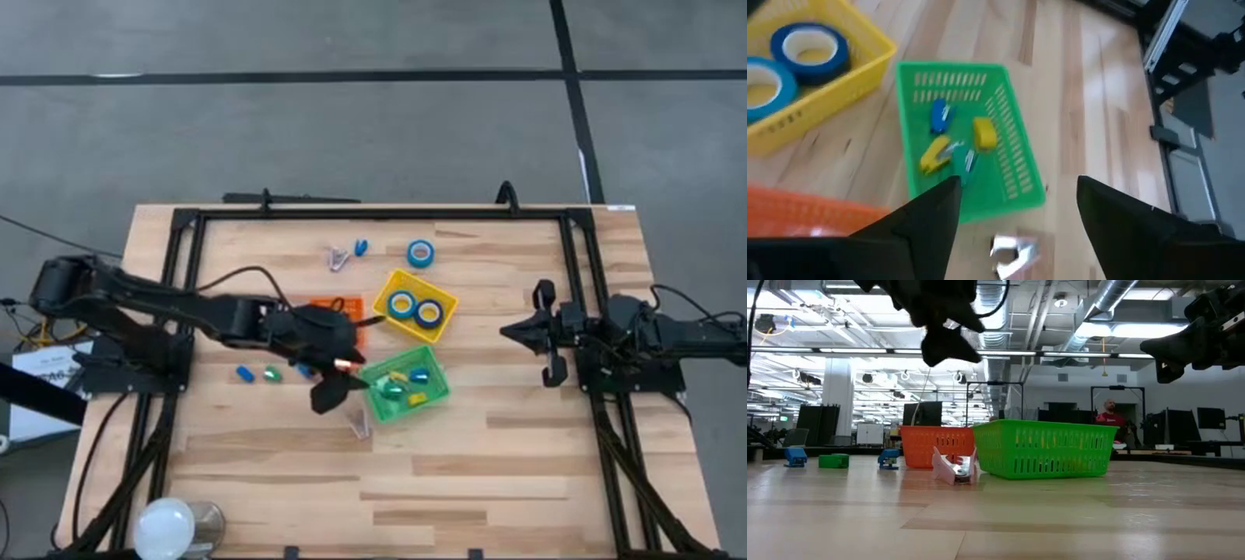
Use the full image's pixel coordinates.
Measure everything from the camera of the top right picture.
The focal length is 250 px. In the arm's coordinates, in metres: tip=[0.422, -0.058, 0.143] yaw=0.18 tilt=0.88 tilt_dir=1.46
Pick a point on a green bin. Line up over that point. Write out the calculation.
Green bin: pixel (1008, 167)
Spot straight below the gripper: (968, 223)
Error right in the image ≈ 0.047 m
Error up in the image ≈ 0.068 m
Image right, in the arm's axes = (cos(yaw), sin(yaw)) = (cos(0.18), sin(0.18)) = (0.984, 0.179)
Image up, in the arm's axes = (-sin(yaw), cos(yaw)) = (-0.179, 0.984)
Move = error right × image right + error up × image up = 0.047 × (0.984, 0.179) + 0.068 × (-0.179, 0.984) = (0.034, 0.075) m
Goal = tip + move = (0.422, -0.058) + (0.034, 0.075) = (0.456, 0.017) m
Length of the move = √(0.034² + 0.075²) = 0.082 m
Lined up already (within 0.02 m)? 0.082 ≥ 0.02, so no
